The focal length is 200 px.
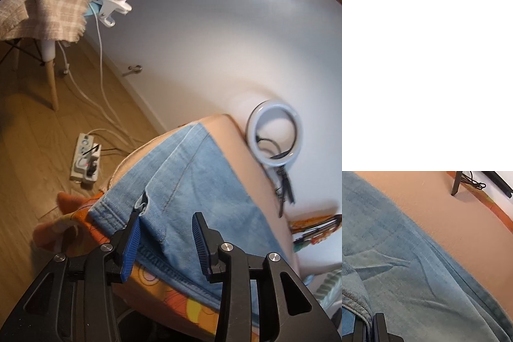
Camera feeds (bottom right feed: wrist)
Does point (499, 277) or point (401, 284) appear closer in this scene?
point (401, 284)

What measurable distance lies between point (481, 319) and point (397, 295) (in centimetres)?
11.4

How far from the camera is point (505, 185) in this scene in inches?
19.46

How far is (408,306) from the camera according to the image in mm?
210

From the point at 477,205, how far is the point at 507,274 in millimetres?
178

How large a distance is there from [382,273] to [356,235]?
0.189 ft

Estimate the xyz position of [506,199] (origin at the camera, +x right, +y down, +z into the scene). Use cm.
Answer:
(22.8, -15.3, 52.2)

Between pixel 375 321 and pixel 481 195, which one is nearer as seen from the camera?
pixel 375 321

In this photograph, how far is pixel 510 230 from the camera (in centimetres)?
47.8

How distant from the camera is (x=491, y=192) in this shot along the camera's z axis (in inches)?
21.04

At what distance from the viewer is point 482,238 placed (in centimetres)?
38.1

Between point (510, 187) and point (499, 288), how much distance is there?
1.037 ft

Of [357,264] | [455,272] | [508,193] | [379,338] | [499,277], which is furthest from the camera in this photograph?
[508,193]

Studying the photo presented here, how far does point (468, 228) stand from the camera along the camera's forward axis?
0.377m

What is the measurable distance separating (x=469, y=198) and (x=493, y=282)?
22.1 centimetres

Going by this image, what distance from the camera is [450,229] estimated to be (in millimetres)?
350

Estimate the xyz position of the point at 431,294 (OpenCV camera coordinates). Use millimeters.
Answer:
(6, 43, 230)

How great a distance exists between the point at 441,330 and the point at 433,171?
382 mm

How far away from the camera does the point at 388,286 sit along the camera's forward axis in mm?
211

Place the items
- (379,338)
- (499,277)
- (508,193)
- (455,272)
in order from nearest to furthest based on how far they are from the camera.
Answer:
(379,338) < (455,272) < (499,277) < (508,193)

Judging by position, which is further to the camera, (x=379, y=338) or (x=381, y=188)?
(x=381, y=188)

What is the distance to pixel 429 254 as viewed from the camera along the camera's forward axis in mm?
262

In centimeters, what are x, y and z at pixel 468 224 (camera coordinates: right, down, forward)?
(8.3, -6.1, 38.8)
